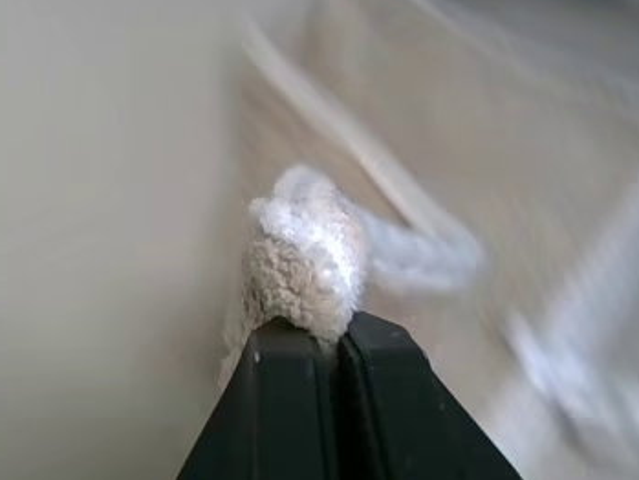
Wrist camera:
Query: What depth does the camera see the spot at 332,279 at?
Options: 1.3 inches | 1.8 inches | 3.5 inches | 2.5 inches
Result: 3.5 inches
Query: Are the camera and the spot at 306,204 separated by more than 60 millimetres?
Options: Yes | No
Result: Yes
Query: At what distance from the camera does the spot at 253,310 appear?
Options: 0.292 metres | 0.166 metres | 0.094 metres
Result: 0.094 metres
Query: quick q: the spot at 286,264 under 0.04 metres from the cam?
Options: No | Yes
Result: No
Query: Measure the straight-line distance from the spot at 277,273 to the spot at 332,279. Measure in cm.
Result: 0.7 centimetres.
